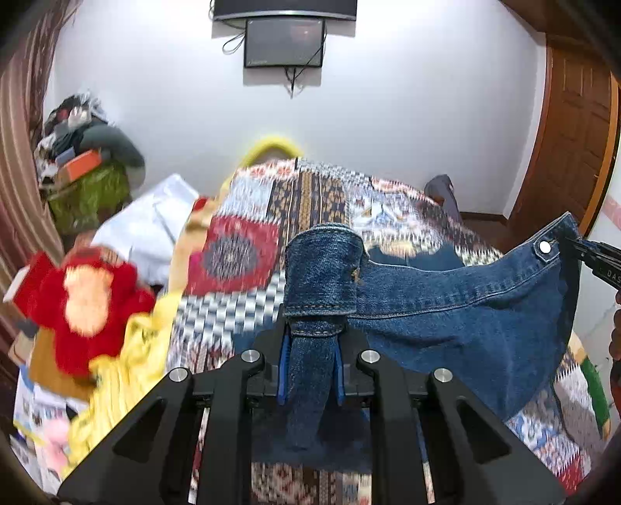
Q1. How far is the patterned quilt @ 311,202 from me, looking through this camera? Answer in a sentence.
A1. The patterned quilt @ 311,202 has a depth from the camera of 55.9 centimeters.

Q2. Distance of the blue denim garment @ 458,310 from the lens? Answer in a sentence.
A2. The camera depth at the blue denim garment @ 458,310 is 12.8 centimeters.

Q3. Of the point at 138,230 and the point at 469,300, which has the smaller depth? Answer in a sentence.
A3. Weighing the point at 138,230 against the point at 469,300 for camera distance, the nearer is the point at 469,300.

Q4. Is the point at 398,342 less than 30 centimeters away from where the picture was taken?
A4. Yes

Q5. Depth of the point at 222,142 from the viewer? Answer in a sentence.
A5. The point at 222,142 is at a depth of 123.1 centimeters.

Q6. How far does the point at 288,353 lie from the point of view of this shot? Answer in a sentence.
A6. The point at 288,353 lies at roughly 8.6 centimeters from the camera.

